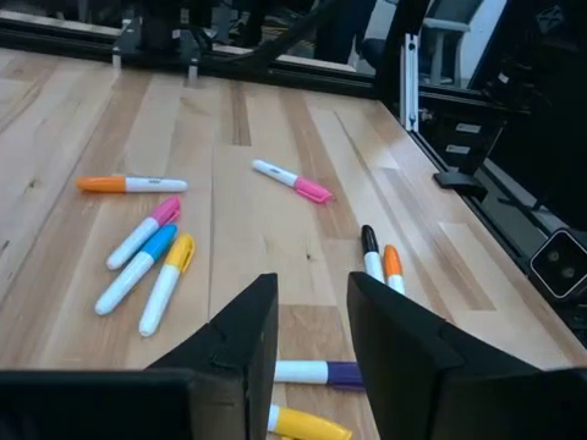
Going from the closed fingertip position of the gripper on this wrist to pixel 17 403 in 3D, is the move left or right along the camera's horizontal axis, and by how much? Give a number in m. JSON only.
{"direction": "left", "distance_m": 0.031}

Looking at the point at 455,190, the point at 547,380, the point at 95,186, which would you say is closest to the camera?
the point at 547,380

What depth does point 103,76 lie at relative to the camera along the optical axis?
20.48 inches

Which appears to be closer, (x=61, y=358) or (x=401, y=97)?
(x=61, y=358)

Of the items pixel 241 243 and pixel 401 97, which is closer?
pixel 241 243

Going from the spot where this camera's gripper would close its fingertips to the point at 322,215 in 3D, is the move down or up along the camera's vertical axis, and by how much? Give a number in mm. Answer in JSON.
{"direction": "up", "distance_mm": 24}

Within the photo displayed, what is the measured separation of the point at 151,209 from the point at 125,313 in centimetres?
10.7

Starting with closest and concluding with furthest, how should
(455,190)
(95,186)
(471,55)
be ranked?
(95,186) < (455,190) < (471,55)

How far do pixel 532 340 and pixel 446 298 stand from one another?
6.5 centimetres

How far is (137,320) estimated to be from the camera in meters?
0.235

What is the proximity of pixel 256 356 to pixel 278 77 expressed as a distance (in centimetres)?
60.6

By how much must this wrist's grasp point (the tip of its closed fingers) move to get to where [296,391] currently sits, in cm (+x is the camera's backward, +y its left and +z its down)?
(-11.1, 0.5, 7.6)

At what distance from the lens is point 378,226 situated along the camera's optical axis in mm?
369

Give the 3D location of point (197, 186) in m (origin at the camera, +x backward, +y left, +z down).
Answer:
(-0.362, 0.088, -0.031)

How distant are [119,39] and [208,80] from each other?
0.467 feet

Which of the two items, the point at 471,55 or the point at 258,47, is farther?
the point at 471,55

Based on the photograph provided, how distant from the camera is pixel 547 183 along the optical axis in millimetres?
2332

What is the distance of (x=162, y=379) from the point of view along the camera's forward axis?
0.113 feet

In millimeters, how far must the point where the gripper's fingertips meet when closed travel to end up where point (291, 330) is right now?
153

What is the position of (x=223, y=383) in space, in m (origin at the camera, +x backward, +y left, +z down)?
(-0.044, 0.008, 0.018)

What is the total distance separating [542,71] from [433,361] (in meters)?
0.767

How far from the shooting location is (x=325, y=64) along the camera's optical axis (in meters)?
0.701

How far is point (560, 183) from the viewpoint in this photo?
2.241 m

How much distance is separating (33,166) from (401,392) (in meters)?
0.366

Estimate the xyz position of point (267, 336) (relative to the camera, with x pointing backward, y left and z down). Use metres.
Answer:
(-0.076, 0.005, 0.023)

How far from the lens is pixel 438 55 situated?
2.243 meters

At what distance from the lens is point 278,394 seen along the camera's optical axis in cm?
21.7
